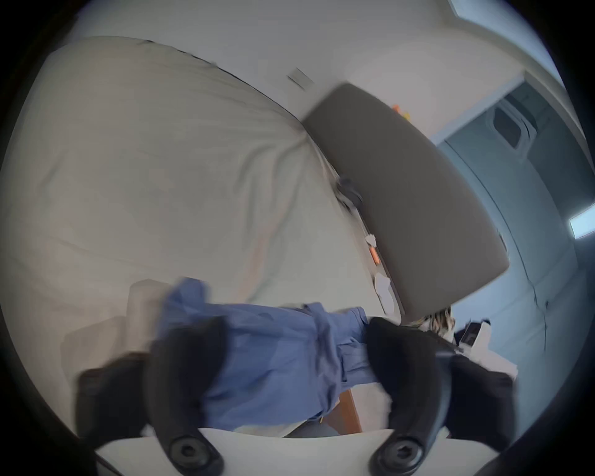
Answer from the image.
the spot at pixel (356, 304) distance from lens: 40.1cm
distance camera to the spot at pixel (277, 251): 30.1cm
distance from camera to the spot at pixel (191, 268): 18.0cm
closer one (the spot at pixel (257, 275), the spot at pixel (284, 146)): The spot at pixel (257, 275)
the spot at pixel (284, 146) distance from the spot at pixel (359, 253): 48.0cm
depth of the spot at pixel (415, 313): 55.8cm
